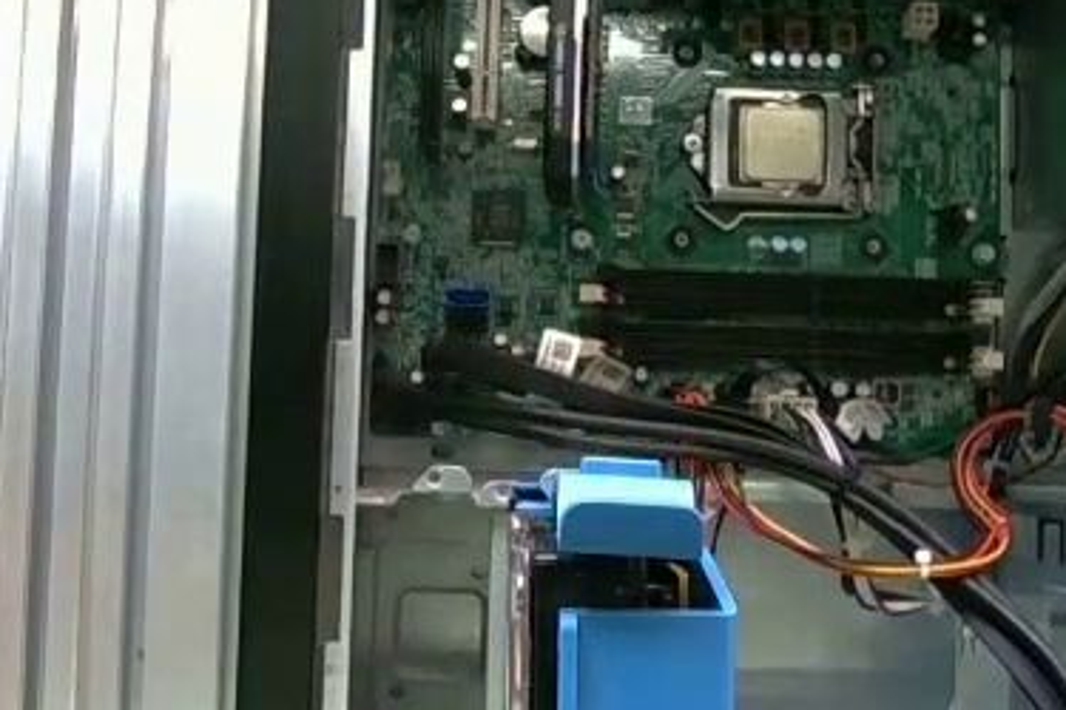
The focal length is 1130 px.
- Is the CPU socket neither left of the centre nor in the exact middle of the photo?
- Yes
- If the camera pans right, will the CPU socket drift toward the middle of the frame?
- Yes
